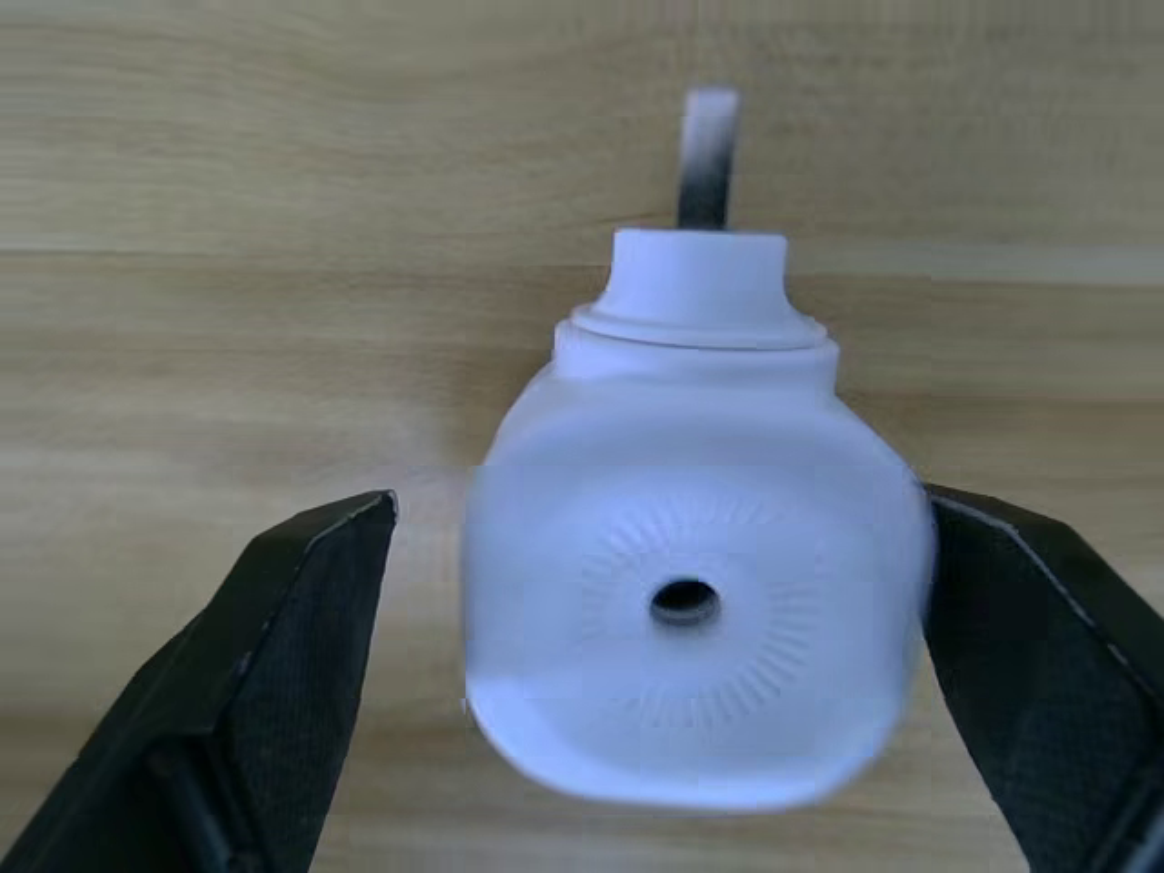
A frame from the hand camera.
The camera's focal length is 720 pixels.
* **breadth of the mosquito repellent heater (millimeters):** 49
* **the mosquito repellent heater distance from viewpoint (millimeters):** 84
